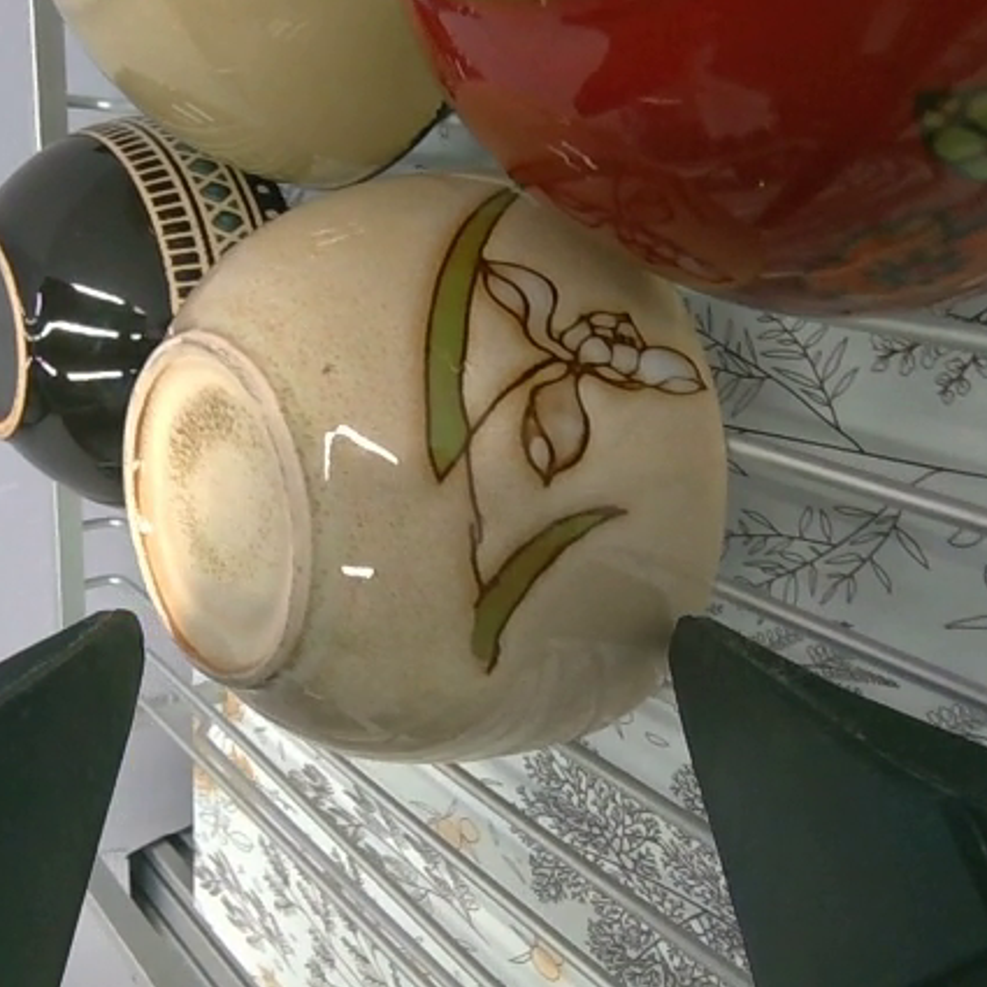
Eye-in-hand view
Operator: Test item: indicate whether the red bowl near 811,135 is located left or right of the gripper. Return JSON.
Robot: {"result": "right"}
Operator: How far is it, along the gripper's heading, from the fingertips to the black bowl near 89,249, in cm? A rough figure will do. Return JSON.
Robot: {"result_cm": 10}
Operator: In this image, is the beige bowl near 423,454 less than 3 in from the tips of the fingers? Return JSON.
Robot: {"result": true}
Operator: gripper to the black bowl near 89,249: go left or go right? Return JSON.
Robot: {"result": "left"}
